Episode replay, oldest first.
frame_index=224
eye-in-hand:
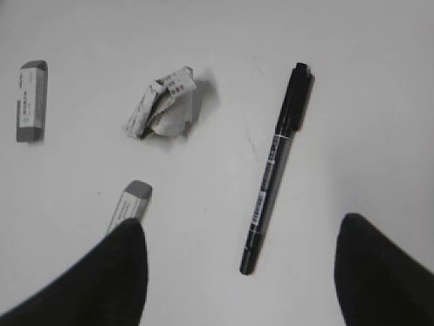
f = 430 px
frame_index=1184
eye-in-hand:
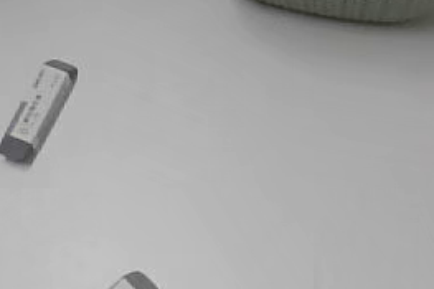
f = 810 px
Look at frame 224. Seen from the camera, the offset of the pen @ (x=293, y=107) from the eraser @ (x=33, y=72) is 19.0 centimeters right, 3.2 centimeters down and 5.1 centimeters back.
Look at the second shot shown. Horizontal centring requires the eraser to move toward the right.
